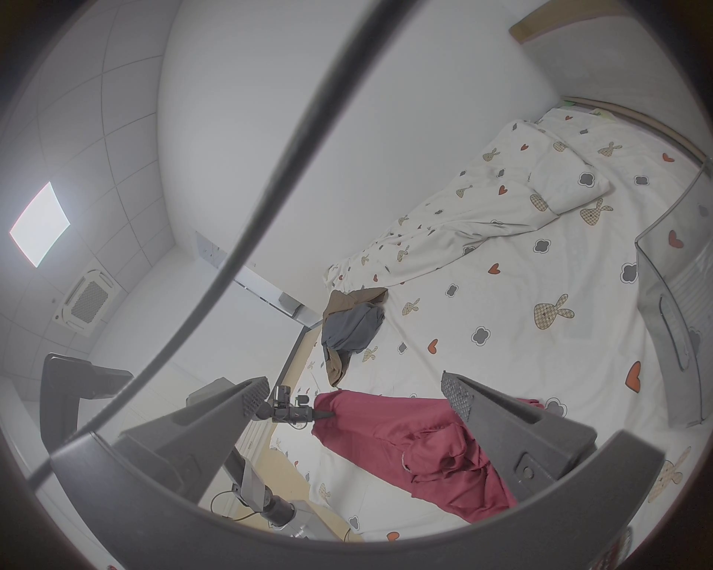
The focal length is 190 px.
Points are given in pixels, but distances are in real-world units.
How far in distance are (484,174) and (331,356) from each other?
1.031 m

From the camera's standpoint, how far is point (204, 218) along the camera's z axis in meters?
1.813

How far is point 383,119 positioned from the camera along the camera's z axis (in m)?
0.778

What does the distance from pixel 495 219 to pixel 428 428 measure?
0.560 metres

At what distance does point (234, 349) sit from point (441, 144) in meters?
3.515

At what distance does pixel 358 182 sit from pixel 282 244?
99.7cm

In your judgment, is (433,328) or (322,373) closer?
(433,328)

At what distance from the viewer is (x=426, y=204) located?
0.978m

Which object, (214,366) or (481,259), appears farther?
(214,366)

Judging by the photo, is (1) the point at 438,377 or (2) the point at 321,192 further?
(2) the point at 321,192

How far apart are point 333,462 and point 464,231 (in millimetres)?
860

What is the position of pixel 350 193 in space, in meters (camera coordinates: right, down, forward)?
(-0.043, -0.590, 1.156)

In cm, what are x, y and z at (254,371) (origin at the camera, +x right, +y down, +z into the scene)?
(-164.3, 136.3, 273.2)

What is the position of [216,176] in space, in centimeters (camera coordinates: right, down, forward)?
(-122.1, -96.4, 130.8)

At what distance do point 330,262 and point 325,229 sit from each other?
345 millimetres

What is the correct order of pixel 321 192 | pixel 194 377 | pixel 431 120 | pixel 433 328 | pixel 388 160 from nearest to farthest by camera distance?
1. pixel 433 328
2. pixel 431 120
3. pixel 388 160
4. pixel 321 192
5. pixel 194 377

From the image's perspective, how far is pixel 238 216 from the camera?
1.611 metres

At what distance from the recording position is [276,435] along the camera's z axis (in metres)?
0.909

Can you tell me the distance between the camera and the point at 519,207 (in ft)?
1.291

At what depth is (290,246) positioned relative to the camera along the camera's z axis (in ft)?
5.662

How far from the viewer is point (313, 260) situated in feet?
5.796

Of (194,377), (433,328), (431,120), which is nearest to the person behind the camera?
(433,328)

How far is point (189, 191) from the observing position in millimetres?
1568
